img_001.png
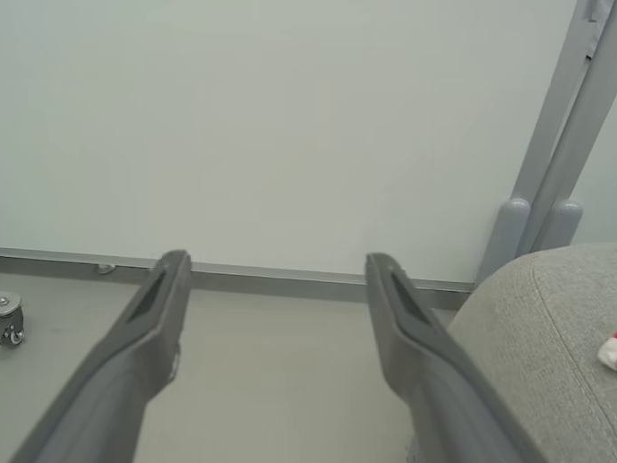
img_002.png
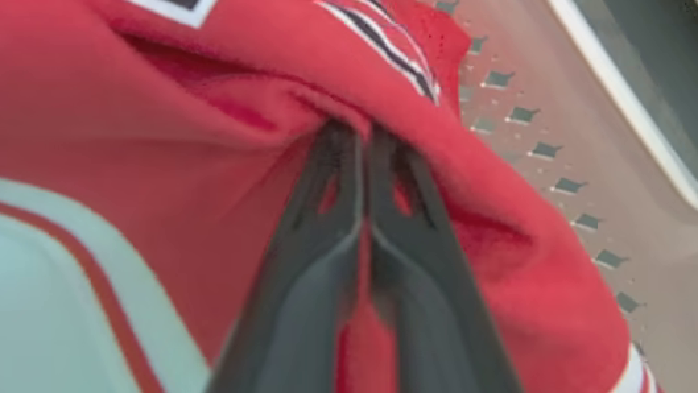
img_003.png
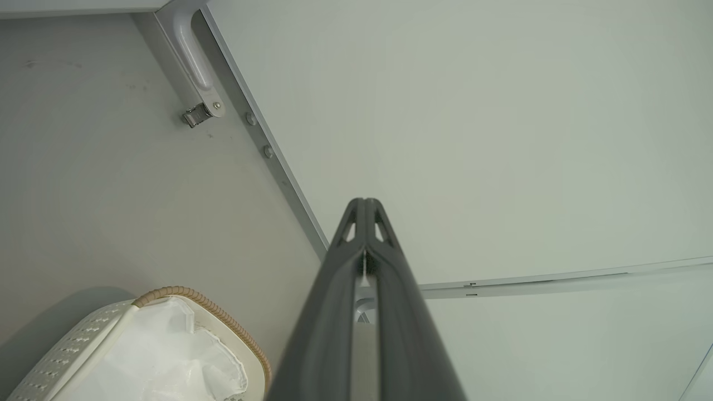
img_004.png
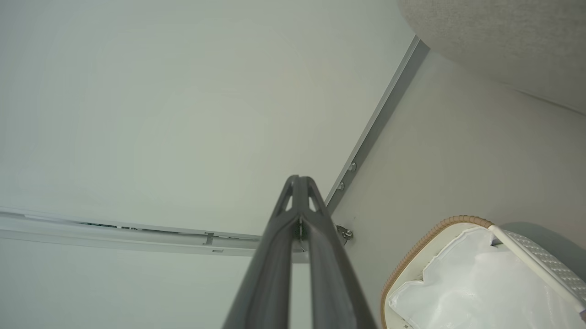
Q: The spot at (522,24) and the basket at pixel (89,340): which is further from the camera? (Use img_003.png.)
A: the spot at (522,24)
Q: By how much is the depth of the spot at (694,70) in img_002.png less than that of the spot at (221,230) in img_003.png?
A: 0.215 meters
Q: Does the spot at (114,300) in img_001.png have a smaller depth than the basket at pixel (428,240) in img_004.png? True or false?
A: false
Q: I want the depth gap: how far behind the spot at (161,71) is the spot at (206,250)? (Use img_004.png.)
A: approximately 0.243 meters
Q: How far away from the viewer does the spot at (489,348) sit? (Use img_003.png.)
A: approximately 1.018 meters
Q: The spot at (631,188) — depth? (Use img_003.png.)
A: approximately 0.579 meters
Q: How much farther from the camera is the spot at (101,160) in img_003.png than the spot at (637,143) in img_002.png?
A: 0.249 meters
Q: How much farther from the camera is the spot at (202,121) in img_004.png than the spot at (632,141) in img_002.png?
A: 0.474 meters
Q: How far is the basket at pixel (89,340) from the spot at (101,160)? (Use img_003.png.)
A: approximately 0.287 meters
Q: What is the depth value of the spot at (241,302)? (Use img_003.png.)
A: approximately 0.615 meters
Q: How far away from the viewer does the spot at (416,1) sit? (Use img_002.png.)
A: approximately 0.168 meters
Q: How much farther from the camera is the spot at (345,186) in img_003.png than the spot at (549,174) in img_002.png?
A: 0.565 meters
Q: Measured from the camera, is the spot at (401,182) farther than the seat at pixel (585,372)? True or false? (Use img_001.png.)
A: true
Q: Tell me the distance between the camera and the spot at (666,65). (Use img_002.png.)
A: approximately 0.383 meters
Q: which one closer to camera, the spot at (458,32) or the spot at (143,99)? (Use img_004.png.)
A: the spot at (458,32)
